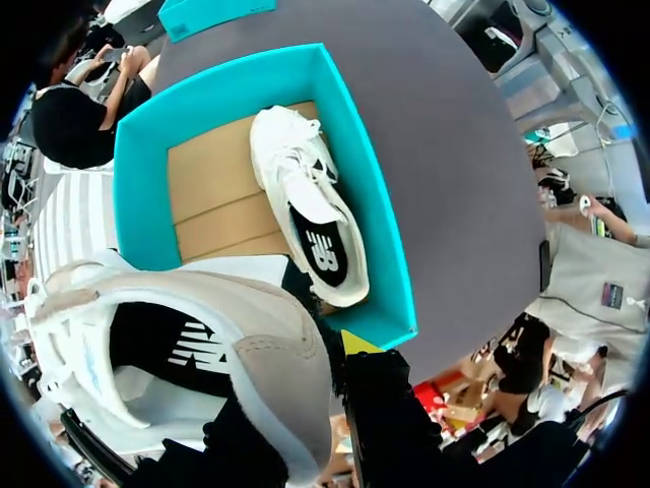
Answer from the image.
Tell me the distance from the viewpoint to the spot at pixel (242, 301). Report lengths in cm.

7.3 cm

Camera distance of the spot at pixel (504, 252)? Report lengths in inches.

14.8 in

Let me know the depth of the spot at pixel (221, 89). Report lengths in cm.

21.0 cm

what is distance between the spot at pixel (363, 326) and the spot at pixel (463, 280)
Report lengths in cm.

25.9 cm

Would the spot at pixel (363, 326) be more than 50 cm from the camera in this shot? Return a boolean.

false

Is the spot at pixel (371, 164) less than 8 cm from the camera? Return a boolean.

false

